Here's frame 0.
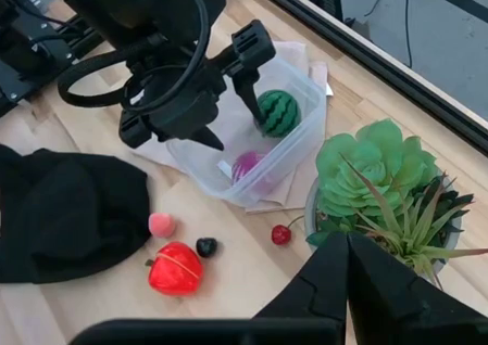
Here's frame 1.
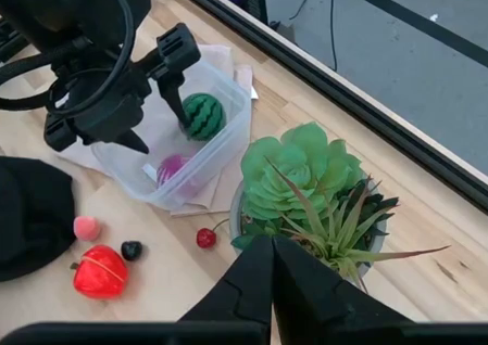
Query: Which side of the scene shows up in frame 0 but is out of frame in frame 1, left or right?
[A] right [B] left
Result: [B]
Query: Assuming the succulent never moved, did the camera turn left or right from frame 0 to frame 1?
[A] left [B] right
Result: [B]
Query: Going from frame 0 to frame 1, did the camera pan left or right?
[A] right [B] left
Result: [A]
